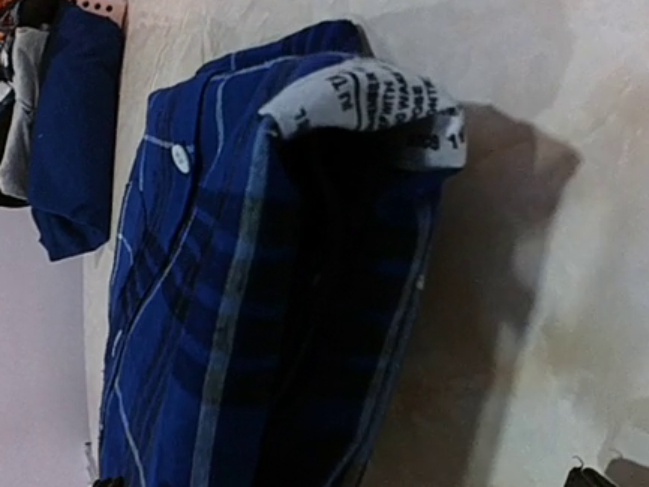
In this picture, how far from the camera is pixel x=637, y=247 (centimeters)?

I'd say 9.6 cm.

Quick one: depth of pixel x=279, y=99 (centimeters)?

8.3 cm, roughly.

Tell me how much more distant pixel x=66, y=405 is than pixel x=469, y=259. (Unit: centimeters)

About 59.0 cm.

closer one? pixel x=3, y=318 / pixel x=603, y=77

Closer: pixel x=603, y=77

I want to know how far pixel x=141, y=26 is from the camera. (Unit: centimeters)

Estimated at 48.4 cm.

